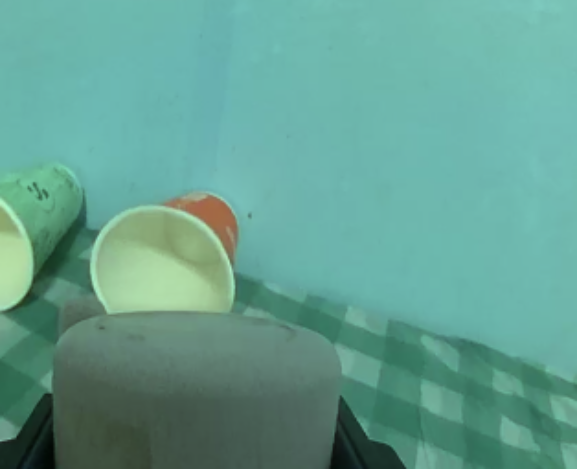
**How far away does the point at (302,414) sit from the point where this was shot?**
I'd say 7.9 cm.

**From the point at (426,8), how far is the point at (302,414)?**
Close to 27.3 cm.

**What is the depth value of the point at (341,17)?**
It's about 26.4 cm away.

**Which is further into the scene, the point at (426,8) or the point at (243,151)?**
Looks like the point at (243,151).

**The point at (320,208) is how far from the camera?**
Somewhere near 32.2 cm.

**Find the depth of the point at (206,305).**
26.0 cm or so.

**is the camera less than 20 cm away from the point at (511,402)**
no

